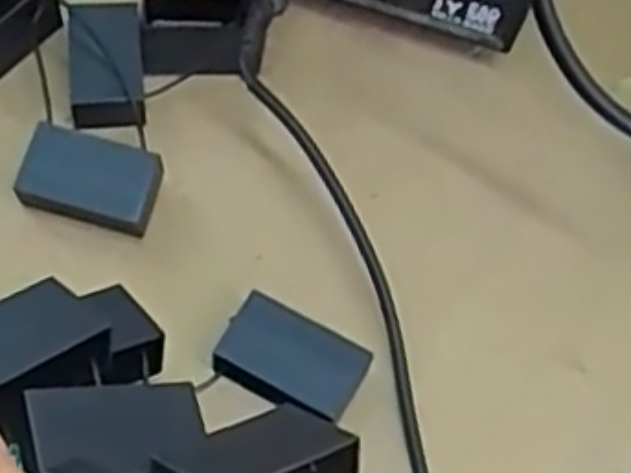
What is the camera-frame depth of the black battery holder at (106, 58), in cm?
41.3
